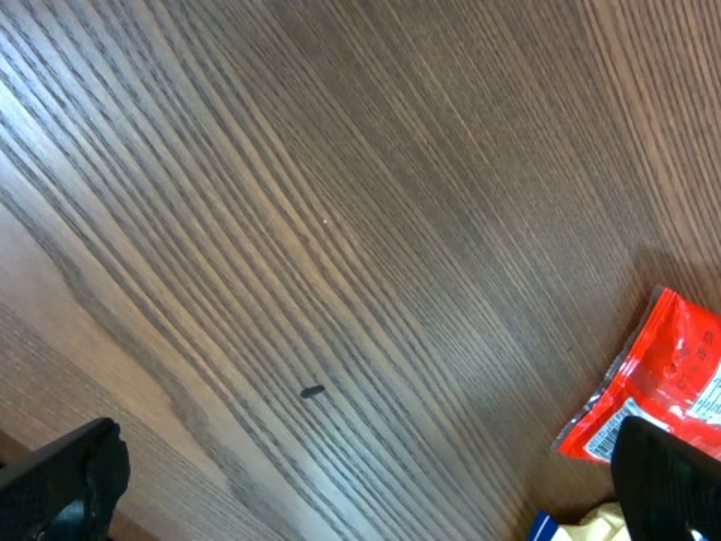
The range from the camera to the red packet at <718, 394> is 21cm.
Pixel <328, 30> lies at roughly 18cm from the camera.
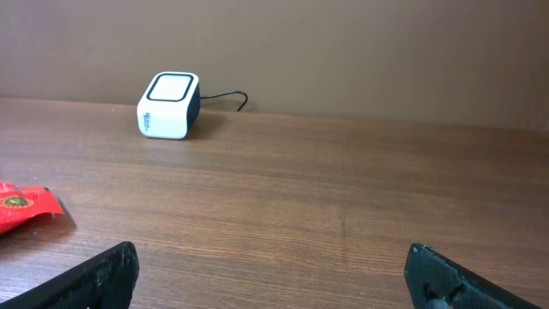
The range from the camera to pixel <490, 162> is 47cm.
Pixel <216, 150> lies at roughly 47cm from the camera.
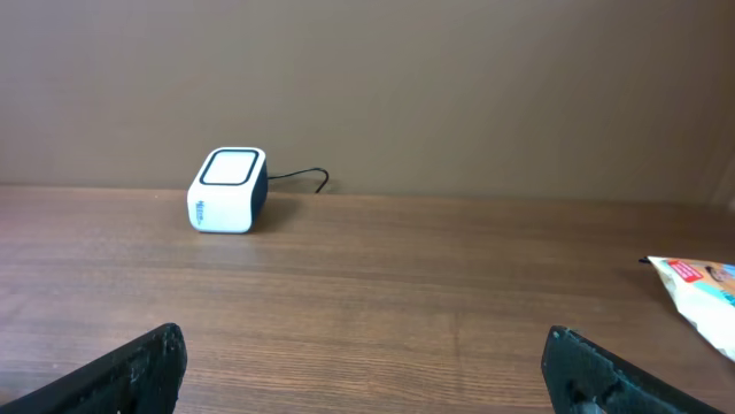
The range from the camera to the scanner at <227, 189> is 50cm.
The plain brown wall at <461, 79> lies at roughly 56cm from the camera.
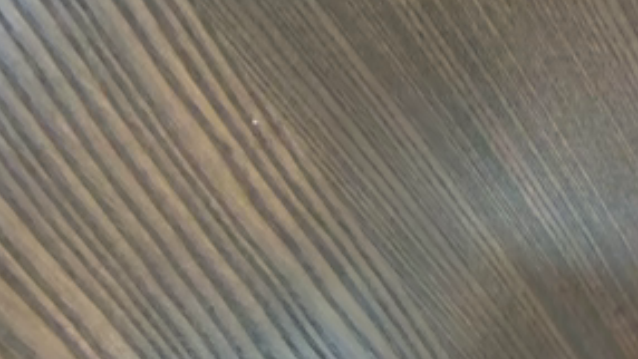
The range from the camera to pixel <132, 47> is 20cm.
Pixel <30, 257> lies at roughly 23cm from the camera.
